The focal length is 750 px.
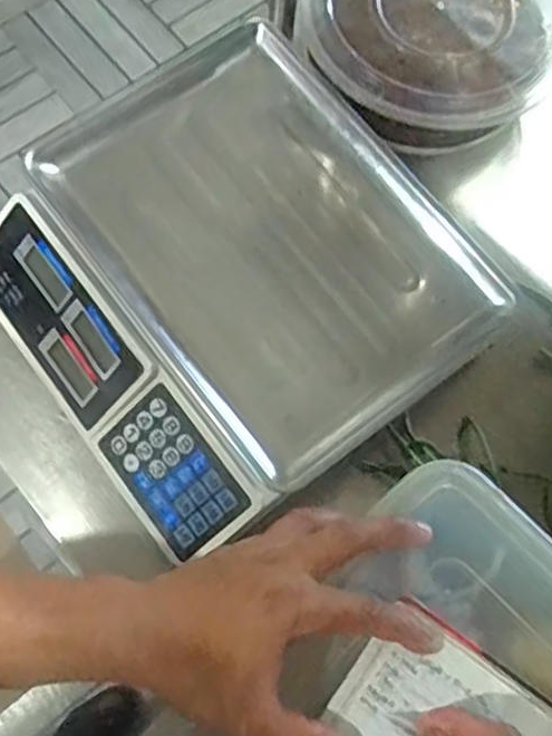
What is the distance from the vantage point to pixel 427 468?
465 mm

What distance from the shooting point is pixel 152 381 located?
0.570 metres

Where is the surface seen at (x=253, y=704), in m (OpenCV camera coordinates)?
(-0.011, 0.169, 0.372)

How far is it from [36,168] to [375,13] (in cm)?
33.1

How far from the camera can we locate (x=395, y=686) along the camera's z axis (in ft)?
1.350

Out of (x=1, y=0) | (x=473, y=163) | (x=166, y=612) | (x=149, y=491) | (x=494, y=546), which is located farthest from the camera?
(x=1, y=0)

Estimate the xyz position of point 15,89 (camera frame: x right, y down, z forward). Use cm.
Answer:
(-55.4, -59.0, 159.2)

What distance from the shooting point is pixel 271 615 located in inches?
15.03

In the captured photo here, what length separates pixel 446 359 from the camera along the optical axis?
1.790 ft

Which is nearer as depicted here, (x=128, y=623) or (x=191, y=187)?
(x=128, y=623)

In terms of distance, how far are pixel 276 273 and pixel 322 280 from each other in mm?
37

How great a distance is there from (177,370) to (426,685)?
28.1 cm

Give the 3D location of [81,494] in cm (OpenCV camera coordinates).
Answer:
(-16.1, 10.5, 61.4)

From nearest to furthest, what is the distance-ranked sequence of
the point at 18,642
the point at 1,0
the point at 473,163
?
1. the point at 18,642
2. the point at 473,163
3. the point at 1,0

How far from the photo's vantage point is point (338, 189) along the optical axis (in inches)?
24.20

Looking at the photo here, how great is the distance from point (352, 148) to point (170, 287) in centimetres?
18.8

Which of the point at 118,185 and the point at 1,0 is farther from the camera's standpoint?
the point at 1,0

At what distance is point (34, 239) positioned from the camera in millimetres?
605

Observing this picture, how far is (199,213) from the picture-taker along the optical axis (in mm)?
601

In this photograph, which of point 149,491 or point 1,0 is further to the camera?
point 1,0

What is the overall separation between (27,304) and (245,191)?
0.663ft

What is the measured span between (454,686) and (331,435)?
0.592ft

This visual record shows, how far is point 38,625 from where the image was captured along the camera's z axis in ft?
1.167
